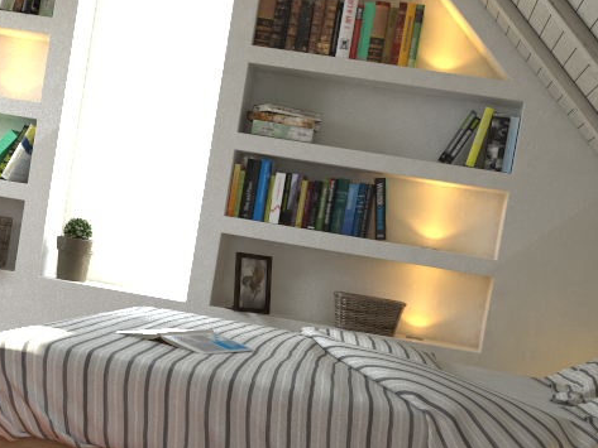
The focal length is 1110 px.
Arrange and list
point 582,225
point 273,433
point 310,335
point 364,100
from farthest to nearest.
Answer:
point 364,100 > point 582,225 > point 310,335 > point 273,433

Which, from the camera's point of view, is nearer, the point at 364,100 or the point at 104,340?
the point at 104,340

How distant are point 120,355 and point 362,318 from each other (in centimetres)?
183

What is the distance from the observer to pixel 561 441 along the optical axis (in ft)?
7.40

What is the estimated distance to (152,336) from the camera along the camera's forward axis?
2.73 m

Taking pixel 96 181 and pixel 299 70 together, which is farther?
pixel 96 181

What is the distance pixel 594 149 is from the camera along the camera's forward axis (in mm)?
4066

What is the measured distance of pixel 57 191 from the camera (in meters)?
4.41

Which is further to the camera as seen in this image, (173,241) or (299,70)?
(173,241)

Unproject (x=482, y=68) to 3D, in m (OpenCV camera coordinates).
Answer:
(0.70, -0.60, 4.35)

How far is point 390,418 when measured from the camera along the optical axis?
2.31 metres

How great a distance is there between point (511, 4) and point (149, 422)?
200cm

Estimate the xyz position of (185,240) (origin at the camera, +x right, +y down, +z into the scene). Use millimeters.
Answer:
(-470, 69, 4577)

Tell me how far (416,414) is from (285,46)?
2244mm

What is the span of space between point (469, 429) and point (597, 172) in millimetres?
2065

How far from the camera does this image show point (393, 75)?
13.7 feet

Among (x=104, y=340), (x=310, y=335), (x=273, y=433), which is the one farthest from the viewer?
(x=310, y=335)

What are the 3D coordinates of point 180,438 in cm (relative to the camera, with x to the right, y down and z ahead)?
(-25, 46, 234)

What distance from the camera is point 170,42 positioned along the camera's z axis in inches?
183

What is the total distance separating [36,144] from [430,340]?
1.72m

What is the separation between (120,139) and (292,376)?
7.92 feet

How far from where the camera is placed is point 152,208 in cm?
465

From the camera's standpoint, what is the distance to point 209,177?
4255 millimetres
